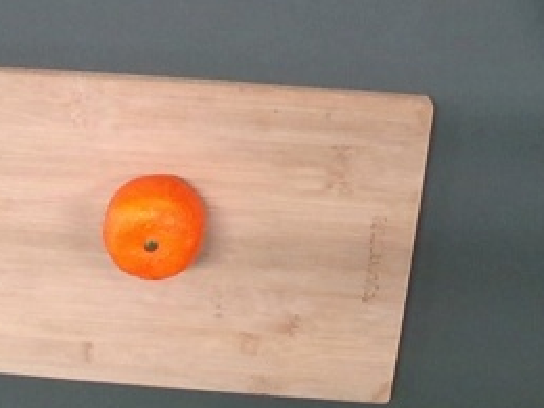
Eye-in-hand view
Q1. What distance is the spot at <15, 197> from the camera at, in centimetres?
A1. It's 56.8 centimetres away.

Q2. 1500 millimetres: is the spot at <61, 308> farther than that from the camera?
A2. no

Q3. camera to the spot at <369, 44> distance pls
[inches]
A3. The depth is 21.2 inches.

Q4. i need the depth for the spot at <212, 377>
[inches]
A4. 24.5 inches from the camera.

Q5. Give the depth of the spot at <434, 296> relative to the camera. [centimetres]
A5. Looks like 60.6 centimetres.

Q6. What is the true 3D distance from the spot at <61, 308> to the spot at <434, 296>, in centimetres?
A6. It comes to 27.6 centimetres.

